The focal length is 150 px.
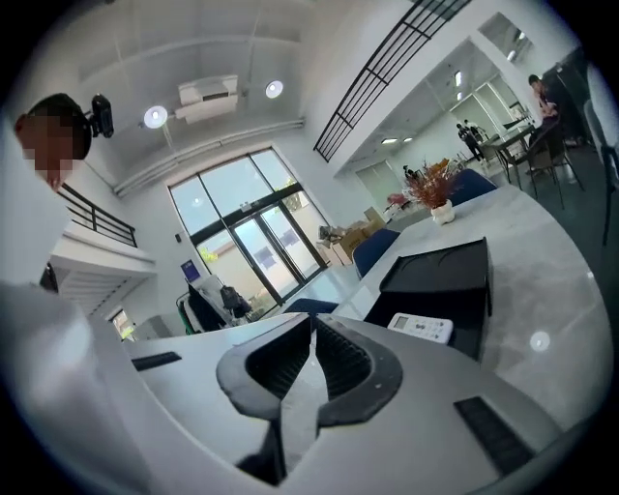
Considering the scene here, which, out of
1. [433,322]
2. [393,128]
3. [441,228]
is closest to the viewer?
[433,322]

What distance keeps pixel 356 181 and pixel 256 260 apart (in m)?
4.297

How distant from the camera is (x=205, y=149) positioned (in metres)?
3.197

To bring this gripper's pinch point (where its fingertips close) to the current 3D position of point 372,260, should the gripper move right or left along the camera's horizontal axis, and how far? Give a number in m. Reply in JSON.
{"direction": "right", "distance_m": 0.330}

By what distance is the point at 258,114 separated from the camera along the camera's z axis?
3.641m

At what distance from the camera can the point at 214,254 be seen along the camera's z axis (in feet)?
10.816

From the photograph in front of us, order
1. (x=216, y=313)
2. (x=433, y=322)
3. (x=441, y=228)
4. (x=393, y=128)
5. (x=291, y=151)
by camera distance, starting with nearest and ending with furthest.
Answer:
1. (x=433, y=322)
2. (x=441, y=228)
3. (x=216, y=313)
4. (x=393, y=128)
5. (x=291, y=151)

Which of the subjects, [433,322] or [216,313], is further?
[216,313]

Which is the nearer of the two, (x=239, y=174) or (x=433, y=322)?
(x=433, y=322)

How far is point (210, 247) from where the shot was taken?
3295 millimetres

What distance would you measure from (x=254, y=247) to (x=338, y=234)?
2.183 metres

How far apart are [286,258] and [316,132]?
418.3cm

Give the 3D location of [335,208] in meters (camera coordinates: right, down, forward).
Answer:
(0.744, -1.100, 4.409)

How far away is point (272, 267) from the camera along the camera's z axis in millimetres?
3736

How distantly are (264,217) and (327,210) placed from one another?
184.1cm

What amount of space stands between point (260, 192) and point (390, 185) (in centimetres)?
498.2

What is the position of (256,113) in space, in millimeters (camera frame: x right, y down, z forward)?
(-1725, -4151, 3575)

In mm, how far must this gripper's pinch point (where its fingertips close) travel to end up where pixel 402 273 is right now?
326

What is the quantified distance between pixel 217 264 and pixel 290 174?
341.9cm

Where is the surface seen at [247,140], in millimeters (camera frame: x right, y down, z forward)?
(-2021, -3270, 3847)

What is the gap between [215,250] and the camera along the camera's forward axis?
3.325 metres

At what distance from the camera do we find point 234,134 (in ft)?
11.127

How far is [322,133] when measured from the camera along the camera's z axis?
157.91 inches

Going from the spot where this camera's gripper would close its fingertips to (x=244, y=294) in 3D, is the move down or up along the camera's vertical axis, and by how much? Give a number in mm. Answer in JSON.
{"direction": "down", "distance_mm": 1206}

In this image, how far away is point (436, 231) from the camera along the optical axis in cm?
49.8

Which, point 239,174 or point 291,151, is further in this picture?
point 291,151

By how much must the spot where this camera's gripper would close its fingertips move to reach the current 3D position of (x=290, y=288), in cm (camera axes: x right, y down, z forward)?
(-53.5, 113.8, 366.3)
